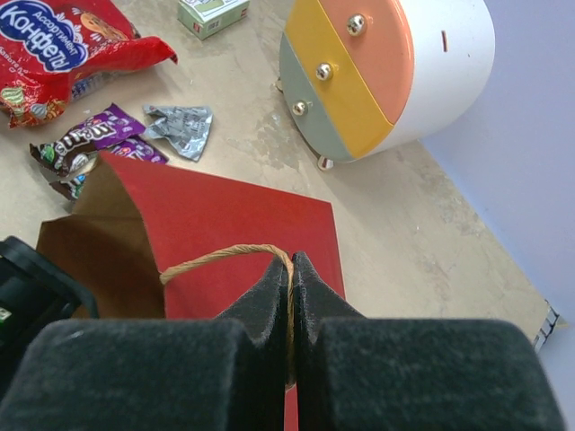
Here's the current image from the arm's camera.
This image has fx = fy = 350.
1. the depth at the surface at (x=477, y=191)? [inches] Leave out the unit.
26.0
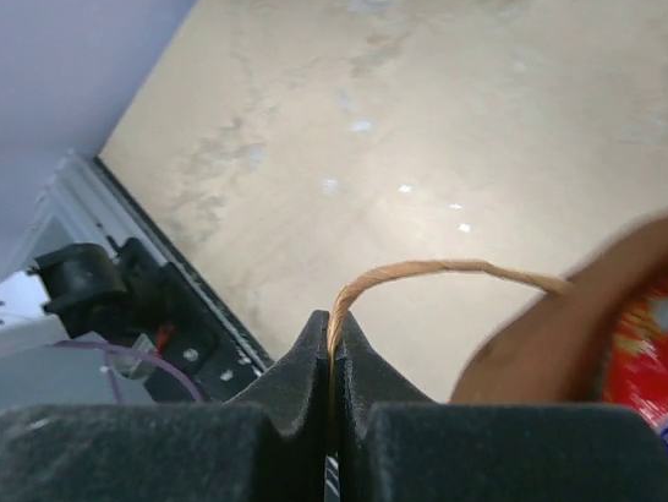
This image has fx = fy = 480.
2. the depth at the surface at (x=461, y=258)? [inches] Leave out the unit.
17.3
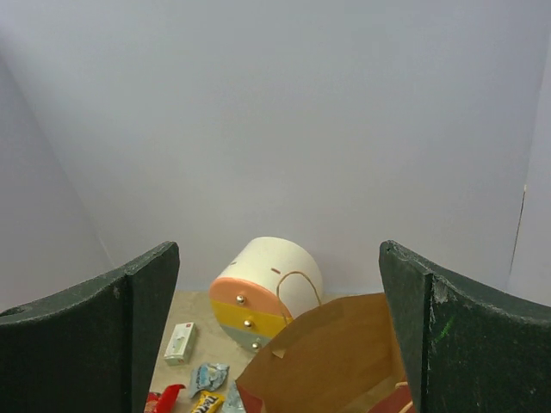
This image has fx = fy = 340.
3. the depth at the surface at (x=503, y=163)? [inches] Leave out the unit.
27.5
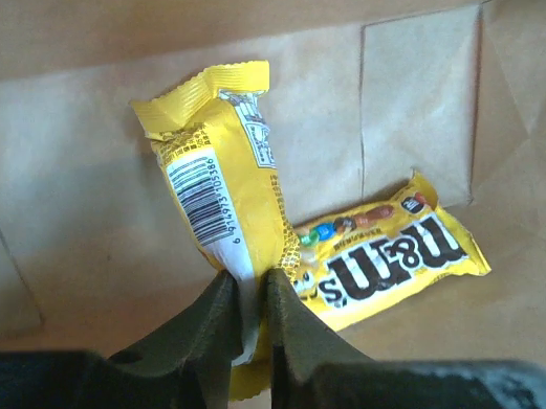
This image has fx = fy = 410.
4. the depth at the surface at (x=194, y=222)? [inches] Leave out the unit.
5.2
